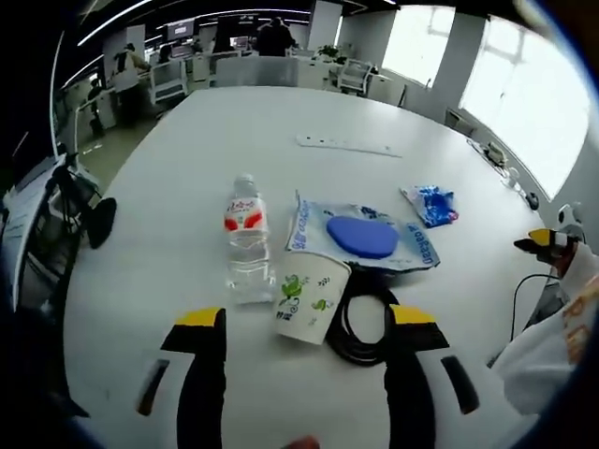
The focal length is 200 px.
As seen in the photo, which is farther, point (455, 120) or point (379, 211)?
point (455, 120)

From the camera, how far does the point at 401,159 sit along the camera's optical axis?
480mm

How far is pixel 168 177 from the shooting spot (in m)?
0.31

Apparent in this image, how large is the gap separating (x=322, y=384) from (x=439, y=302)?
208 millimetres

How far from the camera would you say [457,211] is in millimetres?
385

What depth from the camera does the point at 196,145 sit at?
388 mm

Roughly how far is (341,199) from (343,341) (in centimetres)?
22.8

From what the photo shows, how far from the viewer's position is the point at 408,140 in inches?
23.34

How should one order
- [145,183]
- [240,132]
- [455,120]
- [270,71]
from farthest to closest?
[455,120]
[270,71]
[240,132]
[145,183]

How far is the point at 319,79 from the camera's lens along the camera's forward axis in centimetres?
249.2

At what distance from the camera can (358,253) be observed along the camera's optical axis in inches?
9.49

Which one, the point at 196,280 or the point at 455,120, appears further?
the point at 455,120

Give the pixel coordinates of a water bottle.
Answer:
(246, 238)

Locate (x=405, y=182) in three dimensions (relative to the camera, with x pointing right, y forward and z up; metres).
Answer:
(0.232, 0.410, 0.091)

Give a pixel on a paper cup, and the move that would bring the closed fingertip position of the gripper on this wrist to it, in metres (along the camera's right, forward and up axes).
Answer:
(310,296), offset (0.007, 0.040, -0.015)

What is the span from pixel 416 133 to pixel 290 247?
2.551 ft

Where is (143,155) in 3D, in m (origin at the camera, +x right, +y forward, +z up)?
(-0.405, 0.349, 0.167)

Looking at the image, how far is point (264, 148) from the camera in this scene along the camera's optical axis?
1.323 ft

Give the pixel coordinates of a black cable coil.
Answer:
(364,325)

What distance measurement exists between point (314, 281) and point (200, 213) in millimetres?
207
